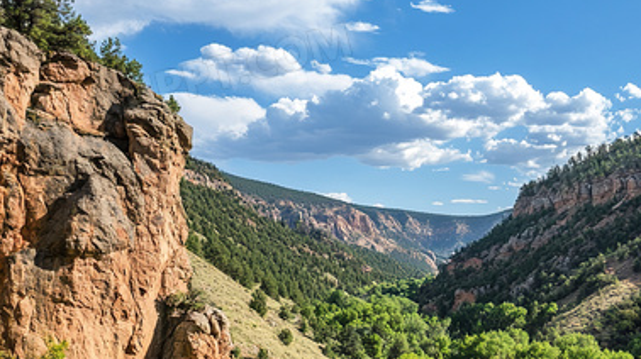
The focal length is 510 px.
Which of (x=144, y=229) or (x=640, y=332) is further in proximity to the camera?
(x=640, y=332)

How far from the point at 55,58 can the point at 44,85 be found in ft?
5.61

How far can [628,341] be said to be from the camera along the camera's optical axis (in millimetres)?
62532

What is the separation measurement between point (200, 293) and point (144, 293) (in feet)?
12.6

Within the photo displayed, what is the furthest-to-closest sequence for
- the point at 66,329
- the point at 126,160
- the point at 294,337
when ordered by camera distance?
the point at 294,337 → the point at 126,160 → the point at 66,329

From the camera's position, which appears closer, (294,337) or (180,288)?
(180,288)

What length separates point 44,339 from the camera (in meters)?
22.6

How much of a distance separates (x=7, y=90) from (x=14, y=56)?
1.72m

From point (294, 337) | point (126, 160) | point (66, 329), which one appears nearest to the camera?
point (66, 329)

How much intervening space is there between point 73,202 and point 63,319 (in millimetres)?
4887

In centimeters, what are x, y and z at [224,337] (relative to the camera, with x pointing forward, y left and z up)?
(2615, 442, -804)

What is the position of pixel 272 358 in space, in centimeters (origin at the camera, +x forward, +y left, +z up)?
(4744, 398, -1677)

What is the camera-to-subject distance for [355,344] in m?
66.8

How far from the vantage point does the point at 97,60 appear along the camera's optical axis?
3113 centimetres

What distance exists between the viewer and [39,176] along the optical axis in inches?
967

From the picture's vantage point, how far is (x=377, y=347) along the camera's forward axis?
6824cm

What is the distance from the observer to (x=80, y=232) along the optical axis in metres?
23.9

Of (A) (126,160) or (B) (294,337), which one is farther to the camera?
(B) (294,337)

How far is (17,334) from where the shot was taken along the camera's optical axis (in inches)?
871

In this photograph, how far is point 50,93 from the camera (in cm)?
2694

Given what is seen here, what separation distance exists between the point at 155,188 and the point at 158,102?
16.1ft

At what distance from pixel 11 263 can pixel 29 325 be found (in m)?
2.56

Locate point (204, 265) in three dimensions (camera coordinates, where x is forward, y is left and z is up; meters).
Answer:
(71.53, 14.22, -11.89)
